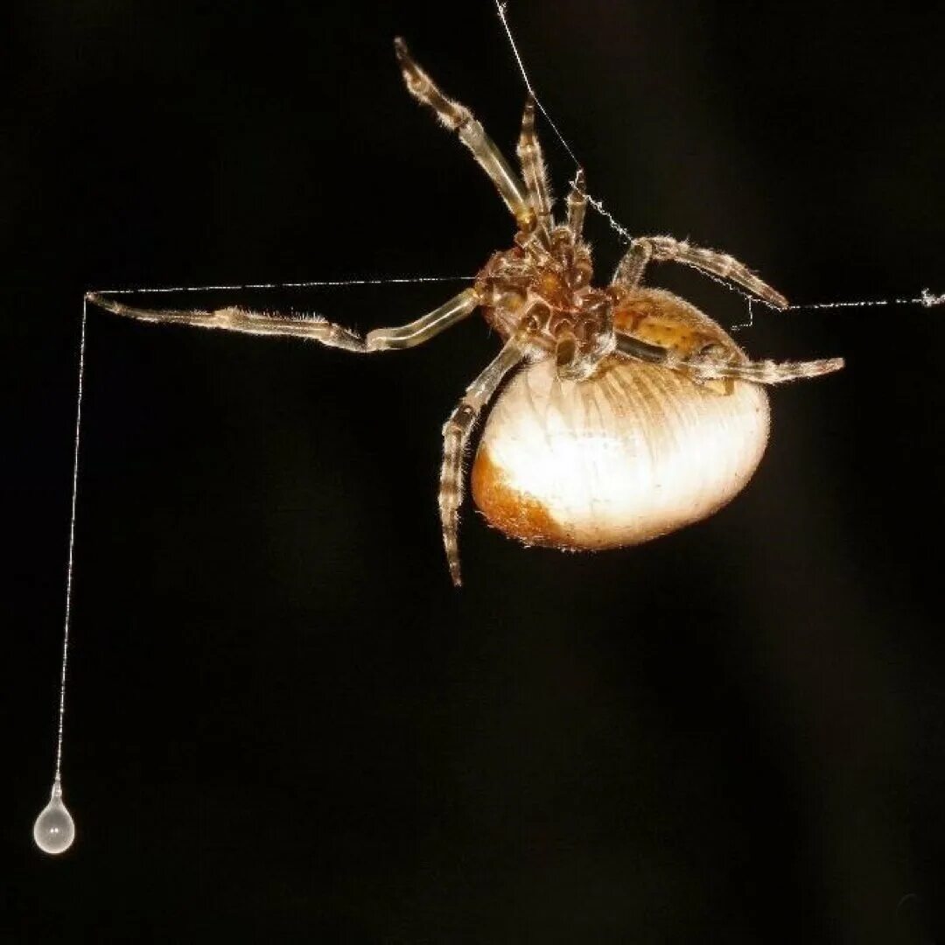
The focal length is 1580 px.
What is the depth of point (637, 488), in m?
0.059
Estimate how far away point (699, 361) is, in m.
0.060
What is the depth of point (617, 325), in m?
0.061
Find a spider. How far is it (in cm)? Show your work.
Location: (586, 373)
Edges: (93, 293), (751, 474)
Apparent size = sqrt((751 - 93)^2 + (474 - 293)^2) = 682 px
True size ≈ 2.6 cm
Distance from the camera = focal length * true size / apparent size = 1580 * 2.6 / 682 = 6.0 cm
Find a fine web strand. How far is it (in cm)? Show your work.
Location: (72, 544)
Edges: (57, 782), (83, 298)
Apparent size = sqrt((83 - 57)^2 + (782 - 298)^2) = 485 px
True size ≈ 2.0 cm
Distance from the camera = focal length * true size / apparent size = 1580 * 2.0 / 485 = 6.5 cm
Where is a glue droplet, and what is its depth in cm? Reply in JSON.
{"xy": [54, 824], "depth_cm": 5.5}
